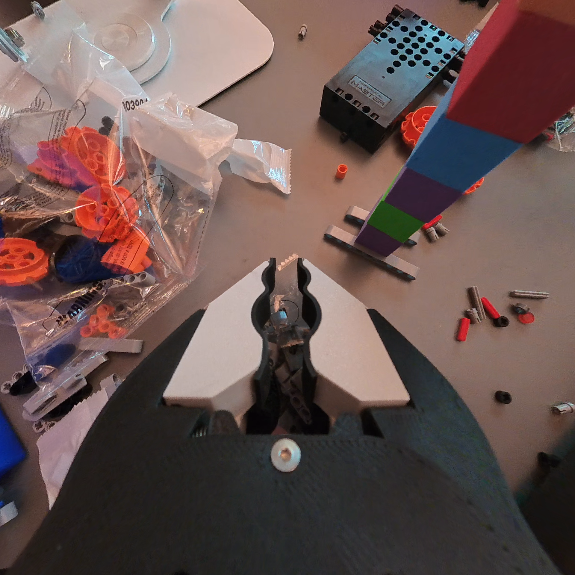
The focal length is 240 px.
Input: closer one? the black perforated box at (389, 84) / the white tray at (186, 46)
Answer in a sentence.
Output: Checking the black perforated box at (389, 84) against the white tray at (186, 46), the one with less depth is the black perforated box.
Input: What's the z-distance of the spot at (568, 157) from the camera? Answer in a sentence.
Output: The z-distance from the camera to the spot at (568, 157) is 7.7 in.
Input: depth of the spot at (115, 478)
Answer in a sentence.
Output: By my estimate, the spot at (115, 478) is 1.9 in from the camera.
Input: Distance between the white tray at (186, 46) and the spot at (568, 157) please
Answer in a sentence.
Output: The white tray at (186, 46) and the spot at (568, 157) sit about 13.0 in from each other.
